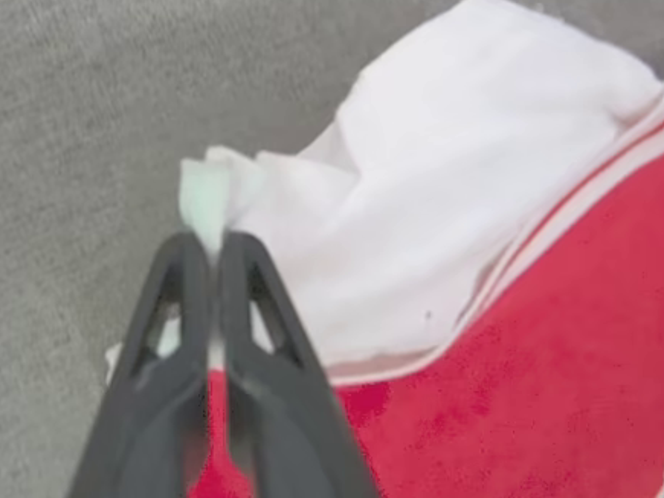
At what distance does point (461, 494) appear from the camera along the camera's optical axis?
0.222 m

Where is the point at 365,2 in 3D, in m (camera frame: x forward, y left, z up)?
(0.254, -0.012, 0.084)

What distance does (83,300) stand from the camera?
0.239 meters

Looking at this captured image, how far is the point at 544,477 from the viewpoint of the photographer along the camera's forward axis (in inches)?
8.99

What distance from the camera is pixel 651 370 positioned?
230mm

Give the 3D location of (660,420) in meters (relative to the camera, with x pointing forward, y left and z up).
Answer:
(0.234, -0.091, -0.047)

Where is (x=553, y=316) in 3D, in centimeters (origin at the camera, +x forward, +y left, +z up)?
(21.9, -5.9, -1.7)

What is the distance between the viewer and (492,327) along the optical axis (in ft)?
0.700

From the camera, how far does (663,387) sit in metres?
0.232

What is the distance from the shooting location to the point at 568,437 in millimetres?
228

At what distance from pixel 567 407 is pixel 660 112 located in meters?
0.084

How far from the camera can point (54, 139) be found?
23.7cm

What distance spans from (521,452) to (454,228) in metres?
0.082

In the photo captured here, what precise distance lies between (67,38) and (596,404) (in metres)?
0.194

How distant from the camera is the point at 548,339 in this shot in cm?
22.0
